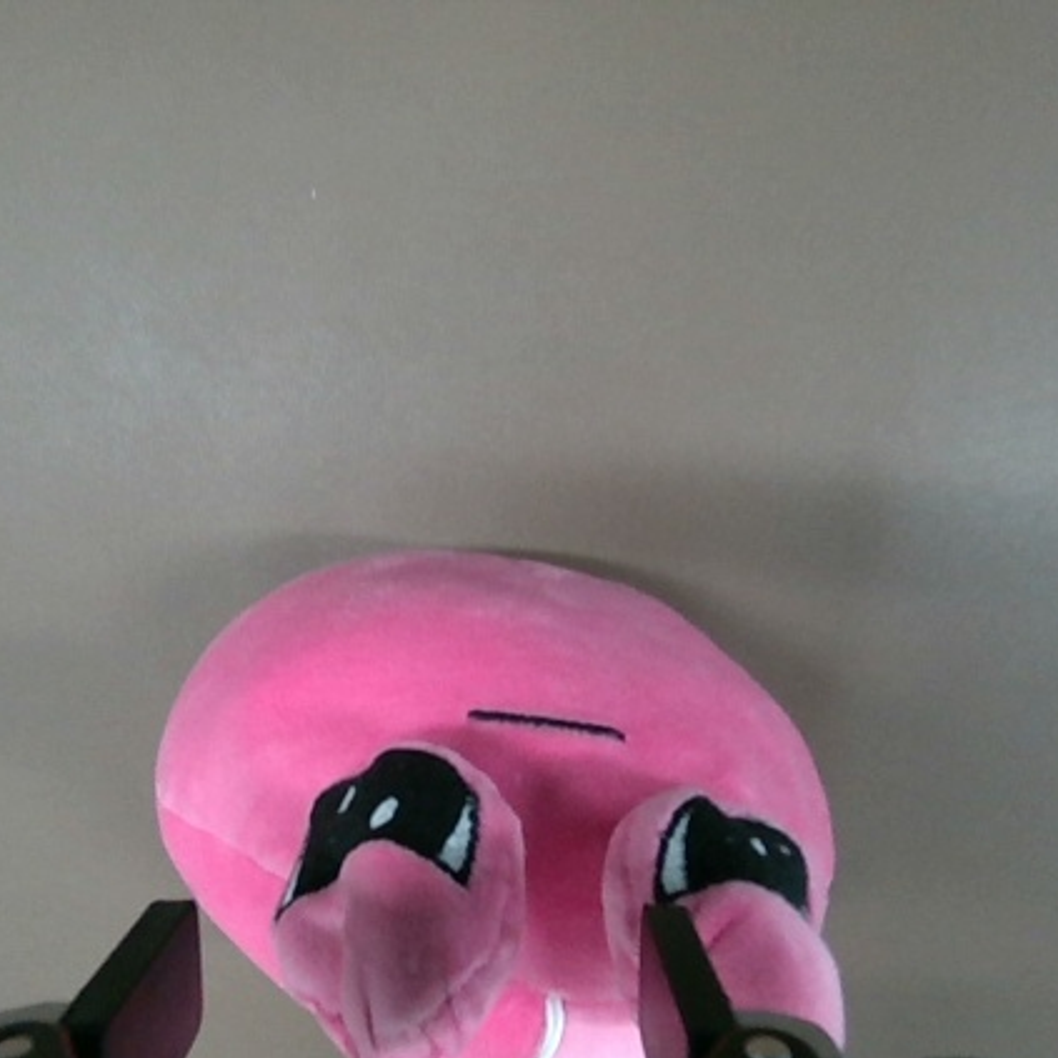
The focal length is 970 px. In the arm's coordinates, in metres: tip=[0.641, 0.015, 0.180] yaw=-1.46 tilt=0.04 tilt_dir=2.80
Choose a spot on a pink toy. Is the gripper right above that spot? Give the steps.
Pink toy: at (438, 764)
Where the gripper would land: (417, 977)
Offset right in the picture ≈ 0.002 m
Offset up in the picture ≈ 0.030 m
Picture right, in the arm's axes = (cos(yaw), sin(yaw)) = (cos(-1.46), sin(-1.46)) = (0.111, -0.994)
Picture up, in the arm's axes = (-sin(yaw), cos(yaw)) = (0.994, 0.111)
Move = offset right × picture right + offset up × picture up = 0.002 × (0.111, -0.994) + 0.030 × (0.994, 0.111) = (0.030, 0.001) m
Target = tip + move = (0.641, 0.015) + (0.030, 0.001) = (0.671, 0.016) m
Distance to move = √(0.030² + 0.001²) = 0.030 m
Lined up (within 0.02 m)? 0.030 ≥ 0.02, so no
